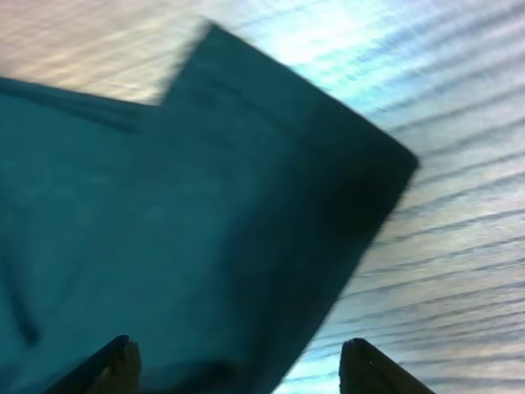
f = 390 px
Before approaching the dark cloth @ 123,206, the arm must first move 52 mm to the left and 2 mm up.
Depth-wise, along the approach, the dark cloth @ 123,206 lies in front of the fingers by 88 mm.
